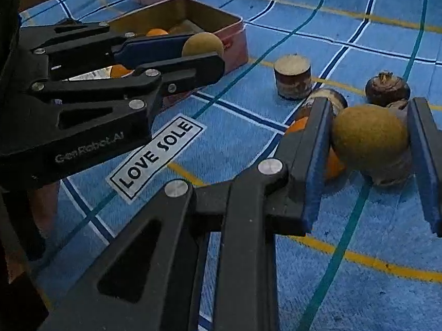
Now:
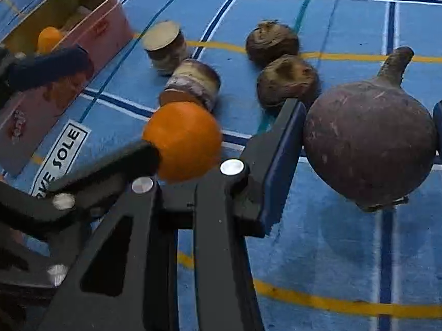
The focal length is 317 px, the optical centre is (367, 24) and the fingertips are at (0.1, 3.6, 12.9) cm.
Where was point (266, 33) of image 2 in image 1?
[386, 80]
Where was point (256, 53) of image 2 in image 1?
[376, 95]
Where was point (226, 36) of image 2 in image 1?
[343, 78]
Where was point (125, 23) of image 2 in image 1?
[245, 47]
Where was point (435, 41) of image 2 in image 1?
out of view
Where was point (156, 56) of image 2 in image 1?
[286, 80]
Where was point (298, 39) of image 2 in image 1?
[409, 90]
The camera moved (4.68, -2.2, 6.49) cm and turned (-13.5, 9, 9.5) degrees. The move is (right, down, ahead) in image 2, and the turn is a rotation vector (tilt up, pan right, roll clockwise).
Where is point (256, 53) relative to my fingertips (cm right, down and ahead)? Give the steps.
Same point in image 1: (376, 95)
Lens distortion: too large to triangulate
Depth: about 20.8 cm
Right of the camera: about -7.6 cm
Down from the camera: about 2.0 cm
From the fingertips = (right, down, depth) - fingertips = (-7.6, 2.0, 20.8) - (0.1, 3.6, 12.9) = (-7.7, -1.6, 7.9) cm
Between the fingers? no
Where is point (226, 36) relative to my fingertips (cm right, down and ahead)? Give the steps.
Same point in image 1: (343, 78)
Lens distortion: too large to triangulate
Depth: about 24.1 cm
Right of the camera: about -11.5 cm
Down from the camera: about 1.0 cm
From the fingertips = (right, down, depth) - fingertips = (-11.5, 1.0, 24.1) - (0.1, 3.6, 12.9) = (-11.6, -2.6, 11.2) cm
Between the fingers? no
